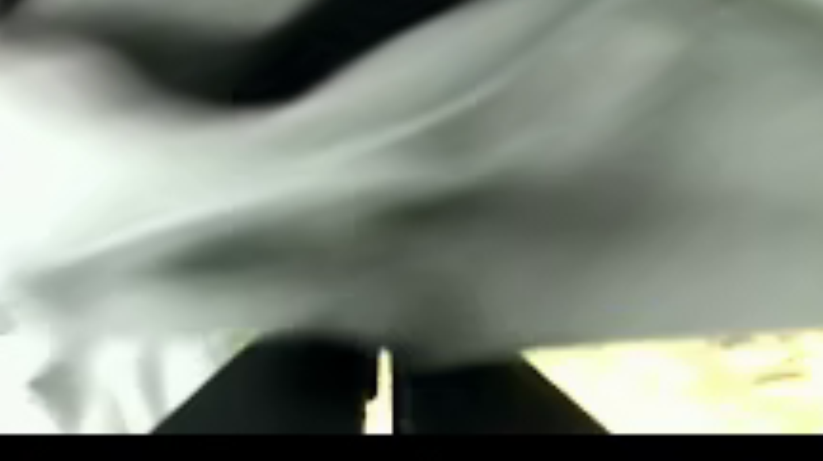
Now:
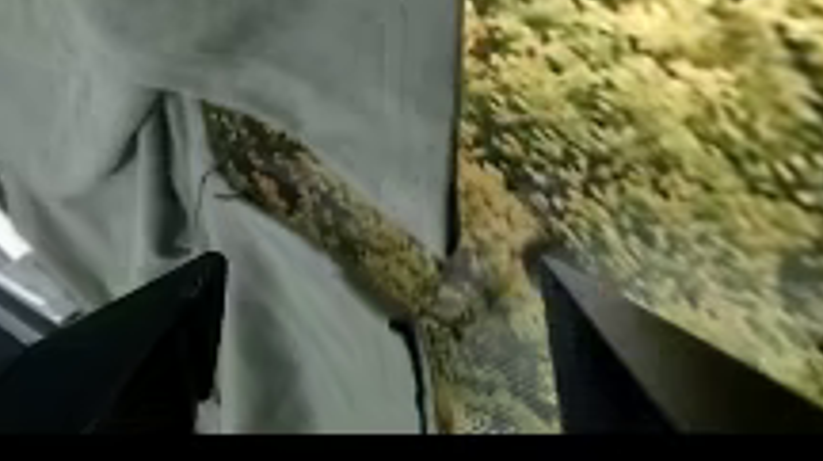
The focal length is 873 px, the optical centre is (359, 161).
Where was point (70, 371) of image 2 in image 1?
on the gripper
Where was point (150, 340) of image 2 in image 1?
on the gripper
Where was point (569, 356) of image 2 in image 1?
on the gripper
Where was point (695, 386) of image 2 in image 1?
on the gripper
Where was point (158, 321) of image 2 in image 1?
on the gripper
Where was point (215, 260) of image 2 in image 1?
on the gripper
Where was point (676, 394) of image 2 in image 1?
on the gripper
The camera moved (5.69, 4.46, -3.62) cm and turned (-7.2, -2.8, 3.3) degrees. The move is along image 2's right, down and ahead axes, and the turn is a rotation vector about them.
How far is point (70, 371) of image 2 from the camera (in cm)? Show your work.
In image 1: it moves with the camera, so can't triangulate
Estimated depth ~ 13.5 cm
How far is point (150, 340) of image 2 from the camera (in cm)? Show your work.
In image 1: it moves with the camera, so can't triangulate
Estimated depth ~ 15.1 cm
